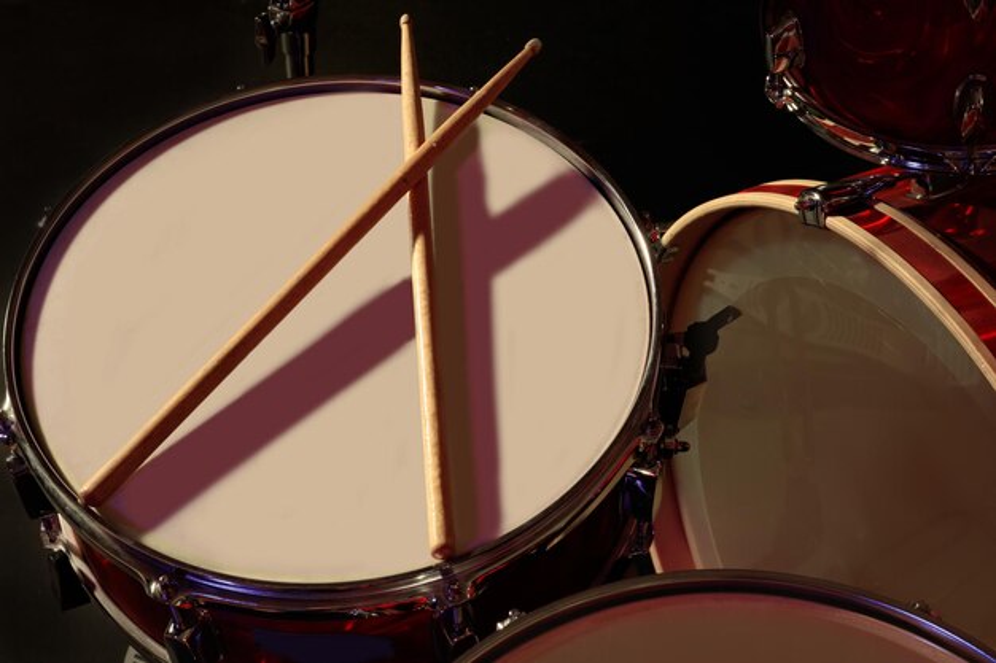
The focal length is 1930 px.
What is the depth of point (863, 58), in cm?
145.2
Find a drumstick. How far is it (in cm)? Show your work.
Location: (425, 310)
Opposite edges: (406, 15), (444, 558)
Apparent span = sqrt((444 - 406)^2 + (558 - 15)^2) = 544 px
True span ≈ 35.5 cm
Depth = focal length * true span / apparent span = 1930 * 35.5 / 544 = 125.9 cm
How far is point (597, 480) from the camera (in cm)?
121.8
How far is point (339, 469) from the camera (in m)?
1.24
